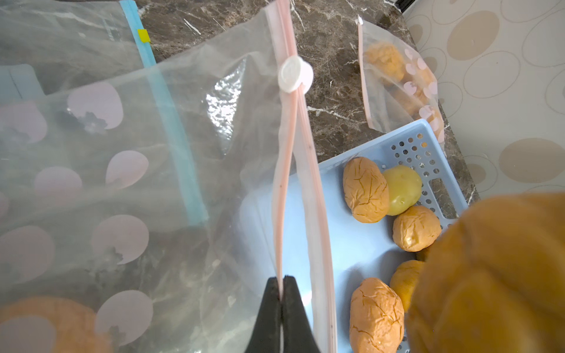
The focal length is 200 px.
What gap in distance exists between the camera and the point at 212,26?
0.28m

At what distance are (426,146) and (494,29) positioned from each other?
1.525 ft

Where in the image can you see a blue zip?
[172,128]

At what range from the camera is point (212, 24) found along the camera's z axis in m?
0.28

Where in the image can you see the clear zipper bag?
(183,183)

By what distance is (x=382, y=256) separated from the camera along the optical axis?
0.31 meters

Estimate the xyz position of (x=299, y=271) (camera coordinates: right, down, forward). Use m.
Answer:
(0.024, 0.112, 0.246)

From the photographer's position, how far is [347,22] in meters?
0.45

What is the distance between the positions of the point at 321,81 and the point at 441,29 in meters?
0.53

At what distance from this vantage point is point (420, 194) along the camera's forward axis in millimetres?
320

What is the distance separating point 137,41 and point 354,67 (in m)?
0.38

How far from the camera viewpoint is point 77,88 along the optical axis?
0.19m

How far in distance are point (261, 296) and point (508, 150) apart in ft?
2.33

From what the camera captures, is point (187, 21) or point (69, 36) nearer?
point (69, 36)

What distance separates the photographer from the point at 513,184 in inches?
20.35

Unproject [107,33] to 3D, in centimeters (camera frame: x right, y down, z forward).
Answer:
(-18.8, -14.5, 21.6)

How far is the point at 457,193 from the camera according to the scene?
0.31 meters

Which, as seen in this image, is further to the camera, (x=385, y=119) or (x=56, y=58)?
(x=385, y=119)

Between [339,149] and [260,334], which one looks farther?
[339,149]
